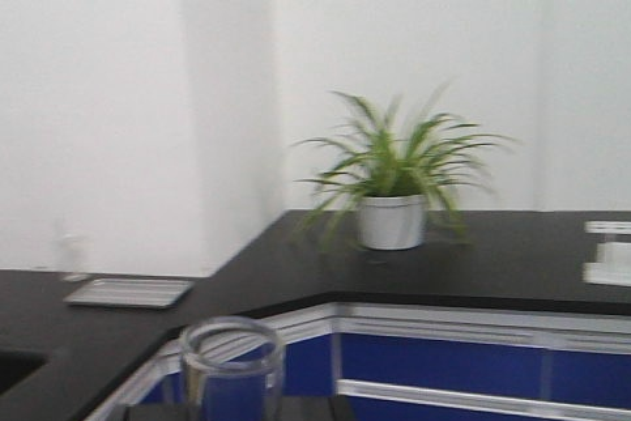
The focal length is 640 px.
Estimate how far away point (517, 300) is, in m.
1.169
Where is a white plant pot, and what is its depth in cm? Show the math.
Pixel: (392, 222)
Endpoints: (358, 222), (425, 222)
Size in pixels = 425 - 358 = 67 px
Physical size ~ 14.9 cm
Distance from the camera = focal length * physical size / size in pixels = 640 * 14.9 / 67 = 142.3 cm
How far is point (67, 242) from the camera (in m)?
1.431
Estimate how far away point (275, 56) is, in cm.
178.6
